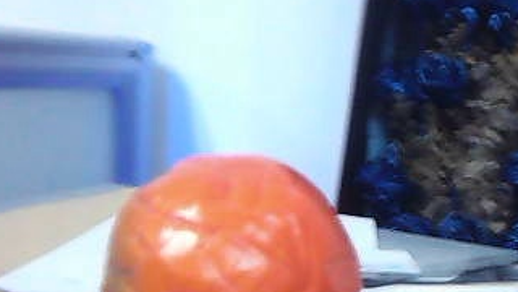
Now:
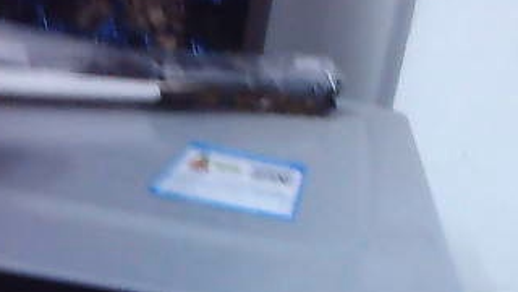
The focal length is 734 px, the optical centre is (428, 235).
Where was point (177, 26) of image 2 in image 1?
[506, 212]
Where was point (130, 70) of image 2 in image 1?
[501, 274]
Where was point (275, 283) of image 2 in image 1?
out of view
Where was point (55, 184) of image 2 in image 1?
out of view
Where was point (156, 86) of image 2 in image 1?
out of view
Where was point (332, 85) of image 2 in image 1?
out of view
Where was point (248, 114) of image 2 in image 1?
out of view
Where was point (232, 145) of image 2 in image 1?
out of view
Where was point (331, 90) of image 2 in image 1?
out of view
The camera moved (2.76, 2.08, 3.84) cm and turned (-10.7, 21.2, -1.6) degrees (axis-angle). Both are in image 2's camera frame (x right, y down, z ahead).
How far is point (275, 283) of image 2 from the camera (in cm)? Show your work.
Match in image 1: out of view, so can't triangulate
Estimated depth: about 19.1 cm
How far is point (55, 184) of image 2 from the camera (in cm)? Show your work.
Match in image 1: out of view, so can't triangulate
Estimated depth: about 21.5 cm
